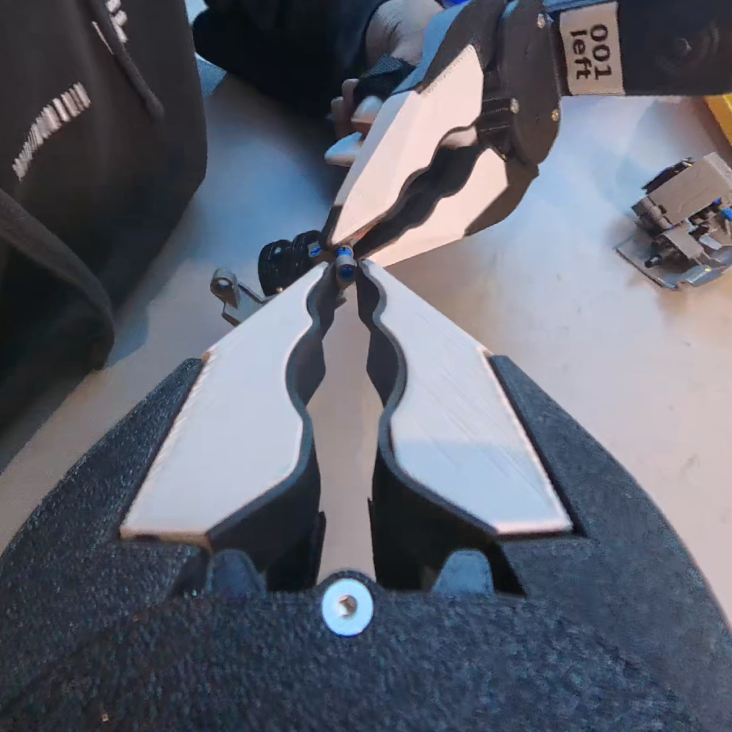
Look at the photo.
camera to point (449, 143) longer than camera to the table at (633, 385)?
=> No
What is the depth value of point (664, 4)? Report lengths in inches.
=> In camera coordinates, point (664, 4) has a depth of 6.3 inches.
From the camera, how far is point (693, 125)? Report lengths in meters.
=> Point (693, 125) appears at a camera distance of 0.359 meters.
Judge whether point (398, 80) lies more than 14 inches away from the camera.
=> No
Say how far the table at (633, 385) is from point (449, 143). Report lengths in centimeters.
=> Between the table at (633, 385) and point (449, 143), the distance is 15.2 centimeters.
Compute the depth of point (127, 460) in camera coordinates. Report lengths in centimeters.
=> From where the picture was taken, point (127, 460) is about 7.4 centimeters away.
